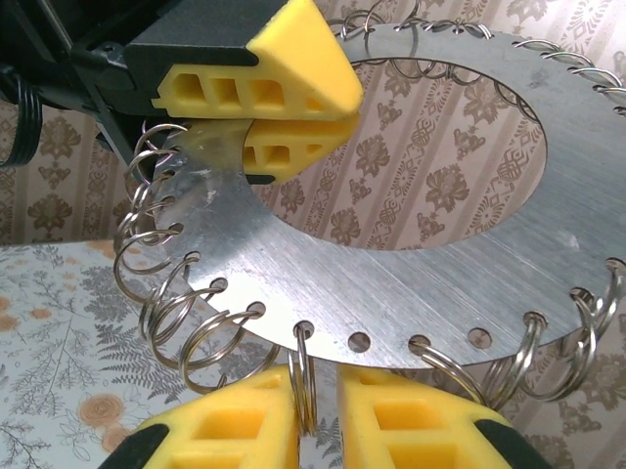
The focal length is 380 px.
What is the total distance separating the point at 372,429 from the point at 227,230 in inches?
2.22

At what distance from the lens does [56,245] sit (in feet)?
2.03

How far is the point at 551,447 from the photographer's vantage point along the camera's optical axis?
502mm

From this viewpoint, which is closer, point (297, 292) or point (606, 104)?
point (297, 292)

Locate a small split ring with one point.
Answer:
(304, 366)

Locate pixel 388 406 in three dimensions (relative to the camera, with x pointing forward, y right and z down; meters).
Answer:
(0.071, 0.014, 0.032)

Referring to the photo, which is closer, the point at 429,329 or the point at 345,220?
the point at 429,329

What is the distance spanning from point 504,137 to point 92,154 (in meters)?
0.69

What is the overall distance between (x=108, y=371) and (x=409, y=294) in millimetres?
458

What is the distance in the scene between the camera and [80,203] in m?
0.71

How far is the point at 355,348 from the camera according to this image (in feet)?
0.25

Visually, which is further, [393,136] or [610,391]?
[393,136]

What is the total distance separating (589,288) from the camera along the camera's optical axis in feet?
0.25

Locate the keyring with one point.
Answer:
[440,283]

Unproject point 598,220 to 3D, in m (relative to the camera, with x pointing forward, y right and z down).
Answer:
(0.085, 0.063, -0.003)

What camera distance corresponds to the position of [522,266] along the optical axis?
0.262 feet

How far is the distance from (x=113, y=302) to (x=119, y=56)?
0.51 meters

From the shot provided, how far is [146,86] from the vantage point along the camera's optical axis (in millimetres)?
118

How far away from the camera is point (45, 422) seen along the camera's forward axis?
35.5 centimetres
